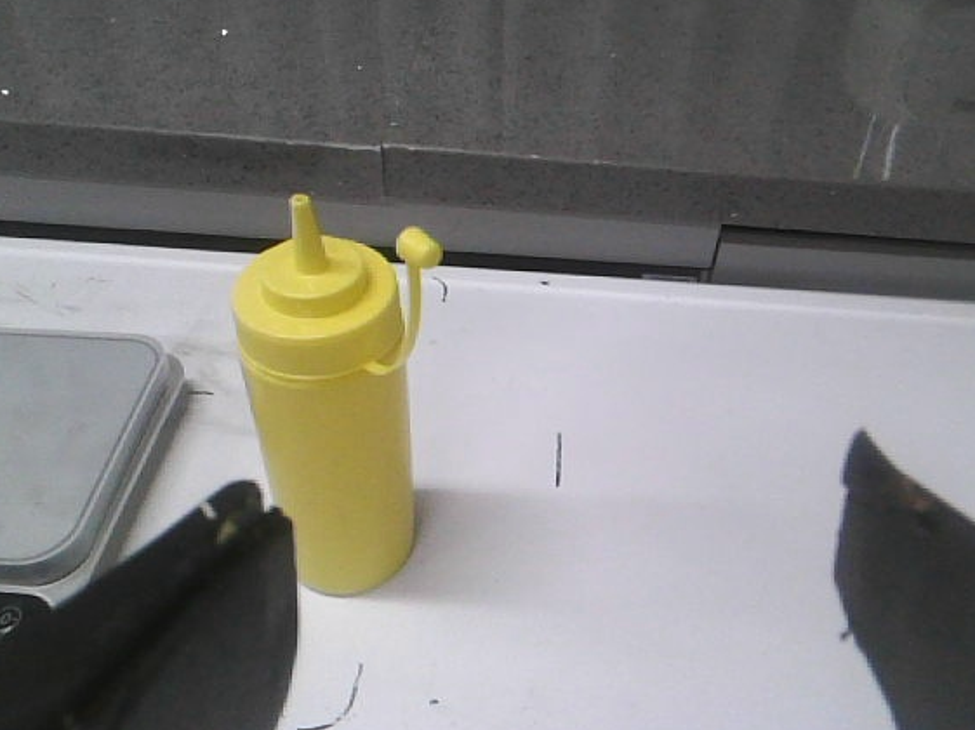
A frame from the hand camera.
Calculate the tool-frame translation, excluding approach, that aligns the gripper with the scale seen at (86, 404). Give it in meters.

In the end effector's frame, pointing the fingers straight at the scale seen at (86, 404) calls for a shift of 0.233 meters to the left and 0.128 meters down.

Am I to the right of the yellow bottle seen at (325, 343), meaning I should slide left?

yes

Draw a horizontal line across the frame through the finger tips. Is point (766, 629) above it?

No.

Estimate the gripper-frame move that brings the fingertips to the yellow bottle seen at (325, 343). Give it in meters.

Go 0.080 meters to the left, 0.048 meters down and 0.177 meters forward.

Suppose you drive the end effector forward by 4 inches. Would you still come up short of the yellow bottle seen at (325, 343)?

yes

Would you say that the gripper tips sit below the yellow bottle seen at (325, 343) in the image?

Yes.

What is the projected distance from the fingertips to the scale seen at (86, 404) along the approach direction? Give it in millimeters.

Approximately 286 millimeters.

